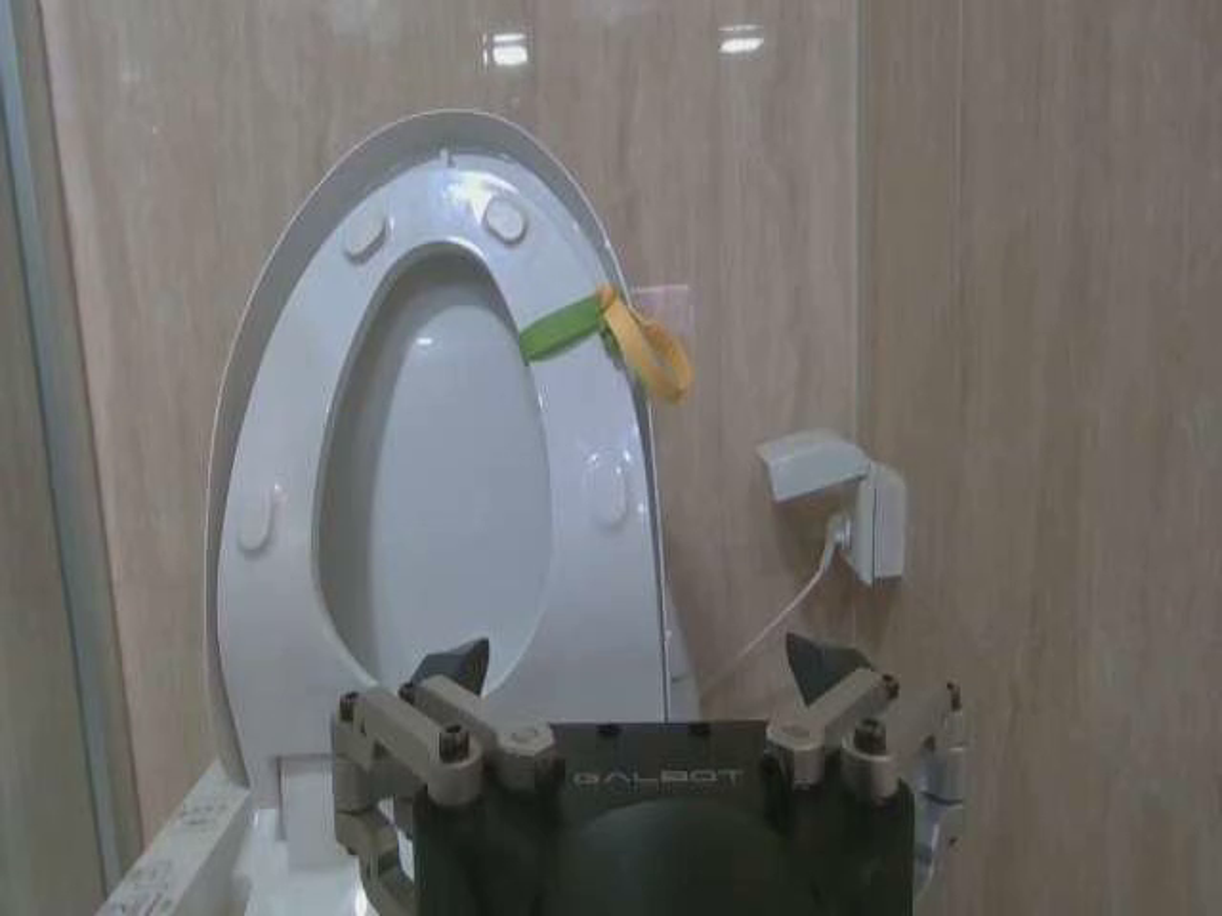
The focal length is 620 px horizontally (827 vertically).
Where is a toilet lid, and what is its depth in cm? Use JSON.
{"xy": [422, 491], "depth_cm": 59.0}
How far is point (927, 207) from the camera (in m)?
0.66
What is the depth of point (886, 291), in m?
0.75
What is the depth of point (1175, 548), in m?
0.37
